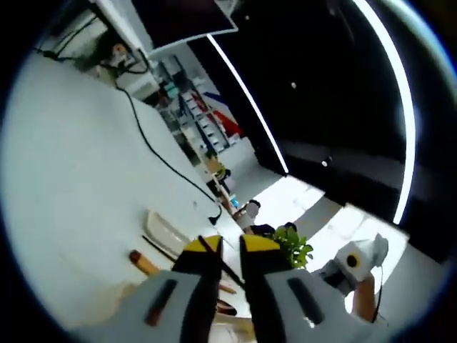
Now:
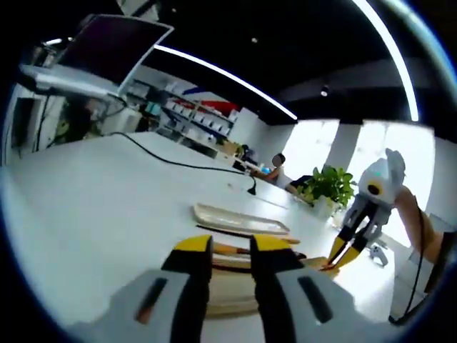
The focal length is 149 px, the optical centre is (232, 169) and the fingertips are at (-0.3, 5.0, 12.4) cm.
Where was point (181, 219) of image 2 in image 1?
[133, 223]
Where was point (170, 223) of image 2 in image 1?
[119, 223]
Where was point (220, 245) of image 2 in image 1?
[151, 265]
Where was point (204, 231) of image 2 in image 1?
[147, 244]
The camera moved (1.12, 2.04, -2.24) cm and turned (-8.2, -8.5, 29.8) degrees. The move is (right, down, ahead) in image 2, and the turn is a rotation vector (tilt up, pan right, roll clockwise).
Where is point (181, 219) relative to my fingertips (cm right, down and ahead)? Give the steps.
In image 1: (133, 223)
Lens distortion: too large to triangulate
Depth ~ 18.9 cm
Right of the camera ~ -7.0 cm
Down from the camera ~ 6.8 cm
From the fingertips = (right, down, depth) - fingertips = (-7.0, 6.8, 18.9) - (-0.3, 5.0, 12.4) = (-6.7, 1.8, 6.5) cm
If I closed now, would that point be between the fingertips? no
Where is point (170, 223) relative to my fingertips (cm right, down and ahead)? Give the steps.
In image 1: (119, 223)
Lens distortion: too large to triangulate
Depth ~ 16.5 cm
Right of the camera ~ -7.7 cm
Down from the camera ~ 6.7 cm
From the fingertips = (right, down, depth) - fingertips = (-7.7, 6.7, 16.5) - (-0.3, 5.0, 12.4) = (-7.4, 1.7, 4.1) cm
If I closed now, would that point be between the fingertips? no
